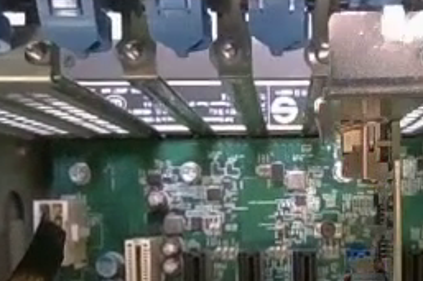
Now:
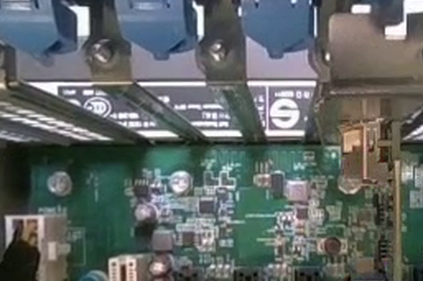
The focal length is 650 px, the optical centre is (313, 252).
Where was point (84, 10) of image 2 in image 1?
[117, 16]
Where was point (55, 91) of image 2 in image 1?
[87, 86]
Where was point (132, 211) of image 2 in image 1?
[145, 198]
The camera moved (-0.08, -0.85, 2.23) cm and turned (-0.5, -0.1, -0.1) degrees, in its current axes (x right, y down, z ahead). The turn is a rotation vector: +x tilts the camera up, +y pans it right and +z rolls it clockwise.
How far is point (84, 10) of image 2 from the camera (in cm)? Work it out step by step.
Same point in image 1: (117, 16)
Lens distortion: small
Corrected for the turn = (117, 16) rotated by (0.5, 0.1, 0.1) degrees = (118, 9)
Shift in x = 118 - 84 = 34 px
Pixels from centre = 118 - 313 = -195 px
Depth = (focal length · move right - pixels from centre · move ahead) / shift = (650 · (-0.08) - (-195) · 2.23) / 34 = (-52 - (-434.85)) / 34 = 382.85 / 34 = 11.3 cm
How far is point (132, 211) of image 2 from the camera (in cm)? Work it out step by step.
Same point in image 1: (145, 198)
Lens distortion: small
Corrected for the turn = (145, 198) rotated by (0.5, 0.1, 0.1) degrees = (146, 192)
Shift in y = 192 - 211 = -19 px
Pixels from centre = 192 - 252 = -60 px
Depth = (focal length · move down - pixels from centre · move ahead) / shift = (650 · (-0.85) - (-60) · 2.23) / (-19) = (-552.5 - (-133.8)) / (-19) = -418.7 / (-19) = 22.0 cm
